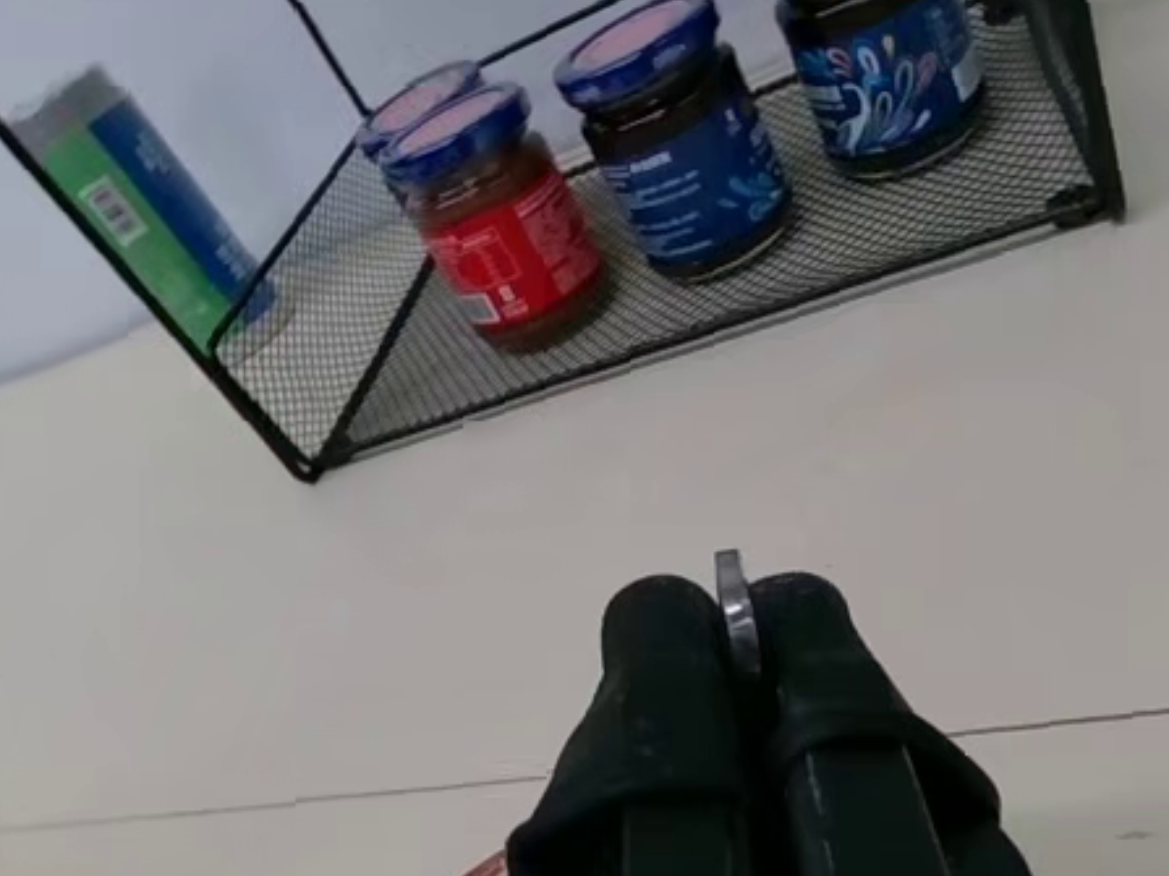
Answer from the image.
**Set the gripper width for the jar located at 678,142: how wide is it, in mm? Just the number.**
52

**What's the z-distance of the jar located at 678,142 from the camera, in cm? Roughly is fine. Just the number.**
33

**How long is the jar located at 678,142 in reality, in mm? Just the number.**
87

